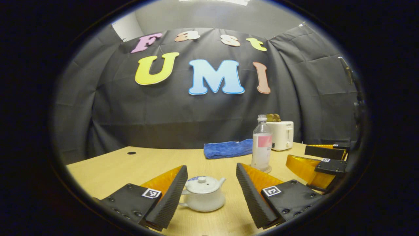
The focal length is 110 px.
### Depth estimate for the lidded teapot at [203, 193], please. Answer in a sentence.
Measured from the camera, the lidded teapot at [203, 193] is 12.4 centimetres away.

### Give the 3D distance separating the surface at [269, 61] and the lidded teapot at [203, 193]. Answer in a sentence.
The segment joining the surface at [269, 61] and the lidded teapot at [203, 193] has a length of 121.1 centimetres.

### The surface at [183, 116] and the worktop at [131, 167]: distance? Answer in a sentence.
The worktop at [131, 167] lies at a distance from the surface at [183, 116] of about 45.9 centimetres.

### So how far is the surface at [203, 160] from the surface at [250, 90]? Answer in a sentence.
The 3D distance between the surface at [203, 160] and the surface at [250, 90] comes to 62.8 centimetres.

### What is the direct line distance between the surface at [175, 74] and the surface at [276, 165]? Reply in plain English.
Straight-line distance, the surface at [175, 74] to the surface at [276, 165]: 85.3 centimetres.

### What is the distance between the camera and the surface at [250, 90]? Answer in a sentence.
Judging by eye, the surface at [250, 90] is 71.1 centimetres from the camera.

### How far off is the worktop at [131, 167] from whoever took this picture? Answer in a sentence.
The image puts the worktop at [131, 167] at a depth of 30.1 centimetres.

